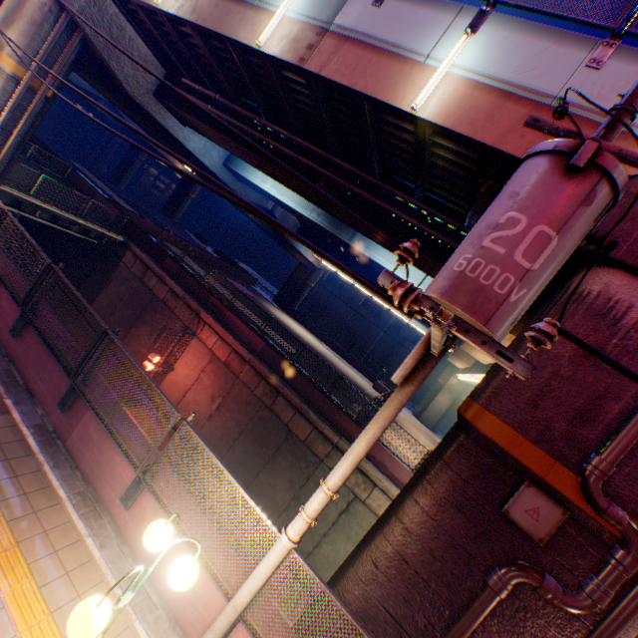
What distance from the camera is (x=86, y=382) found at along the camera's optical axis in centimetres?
592

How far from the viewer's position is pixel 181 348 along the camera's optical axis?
1847cm

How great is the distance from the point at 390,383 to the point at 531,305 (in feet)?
134

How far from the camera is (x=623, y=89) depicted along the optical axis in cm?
568

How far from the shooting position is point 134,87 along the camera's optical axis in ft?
47.5

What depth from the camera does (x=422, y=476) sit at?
213 inches

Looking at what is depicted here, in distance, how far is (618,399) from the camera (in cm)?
446

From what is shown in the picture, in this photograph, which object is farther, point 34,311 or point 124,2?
point 124,2

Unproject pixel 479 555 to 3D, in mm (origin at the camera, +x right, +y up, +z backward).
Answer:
(2395, -3522, -4746)

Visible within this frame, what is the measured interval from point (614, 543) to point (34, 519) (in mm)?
8022

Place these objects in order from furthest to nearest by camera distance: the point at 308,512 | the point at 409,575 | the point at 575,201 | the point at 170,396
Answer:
the point at 170,396 → the point at 409,575 → the point at 308,512 → the point at 575,201

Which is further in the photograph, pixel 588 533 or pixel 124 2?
pixel 124 2

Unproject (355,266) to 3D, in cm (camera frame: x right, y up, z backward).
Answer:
(321, 461, -2811)

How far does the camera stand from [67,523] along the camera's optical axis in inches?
188

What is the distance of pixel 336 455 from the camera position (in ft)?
47.8

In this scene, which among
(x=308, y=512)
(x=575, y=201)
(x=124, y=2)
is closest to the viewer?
(x=575, y=201)

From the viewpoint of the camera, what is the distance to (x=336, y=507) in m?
14.3

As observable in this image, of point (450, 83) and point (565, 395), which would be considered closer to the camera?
point (565, 395)

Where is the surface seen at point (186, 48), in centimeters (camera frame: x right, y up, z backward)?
(-498, 1020, -1202)

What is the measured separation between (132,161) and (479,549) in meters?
68.9

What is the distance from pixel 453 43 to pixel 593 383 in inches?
288

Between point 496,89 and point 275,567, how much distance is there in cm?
913

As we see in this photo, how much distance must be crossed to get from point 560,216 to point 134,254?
76.7 ft
